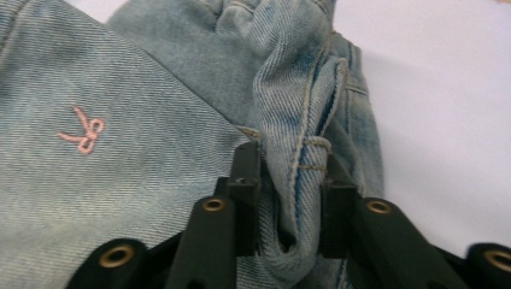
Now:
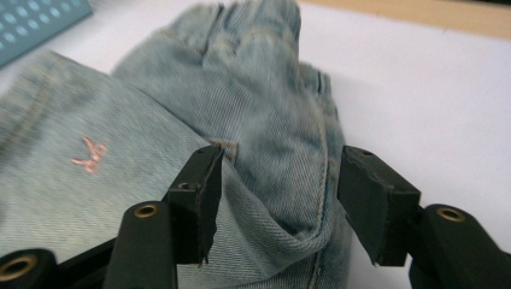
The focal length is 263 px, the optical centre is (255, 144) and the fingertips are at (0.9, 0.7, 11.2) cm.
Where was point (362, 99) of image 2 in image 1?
[398, 82]
